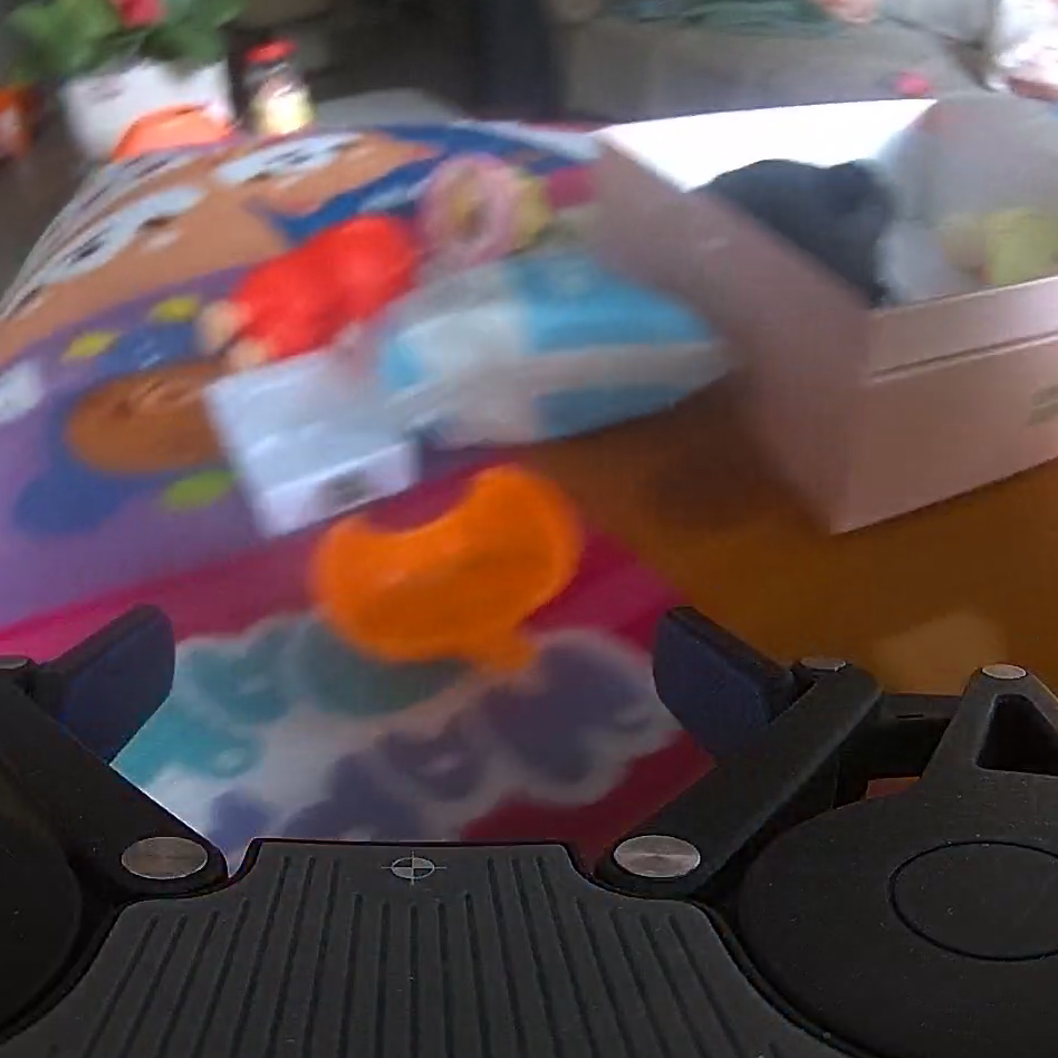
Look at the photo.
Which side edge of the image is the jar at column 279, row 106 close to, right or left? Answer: left
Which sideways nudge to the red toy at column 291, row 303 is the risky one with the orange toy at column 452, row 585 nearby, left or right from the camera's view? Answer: right
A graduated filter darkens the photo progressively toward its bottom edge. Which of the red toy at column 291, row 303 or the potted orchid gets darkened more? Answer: the red toy
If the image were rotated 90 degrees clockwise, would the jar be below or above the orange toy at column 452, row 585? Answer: above
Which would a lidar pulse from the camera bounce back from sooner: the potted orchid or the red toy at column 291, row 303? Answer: the red toy
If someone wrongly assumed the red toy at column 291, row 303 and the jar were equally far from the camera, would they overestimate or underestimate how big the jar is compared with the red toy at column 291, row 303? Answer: underestimate
